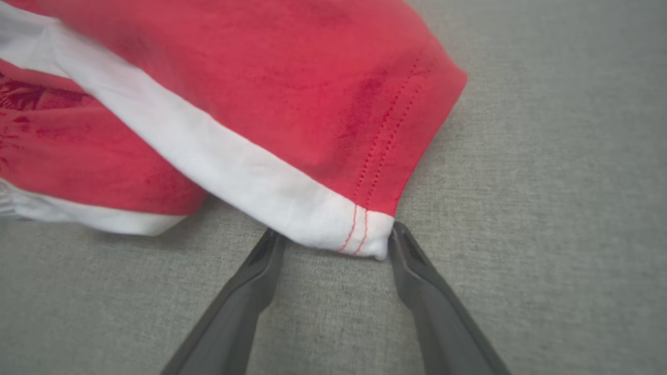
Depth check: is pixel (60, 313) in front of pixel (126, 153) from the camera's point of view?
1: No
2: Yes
1: No

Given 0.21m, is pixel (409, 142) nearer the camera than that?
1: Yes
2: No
1: Yes

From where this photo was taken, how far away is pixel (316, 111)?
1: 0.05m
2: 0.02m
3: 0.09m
3: 0.09m

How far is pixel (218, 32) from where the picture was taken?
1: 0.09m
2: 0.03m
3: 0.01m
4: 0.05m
1: 0.09m

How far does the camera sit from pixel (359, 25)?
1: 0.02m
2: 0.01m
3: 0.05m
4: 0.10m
4: 0.10m

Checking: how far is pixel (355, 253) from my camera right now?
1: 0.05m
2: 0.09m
2: 0.09m

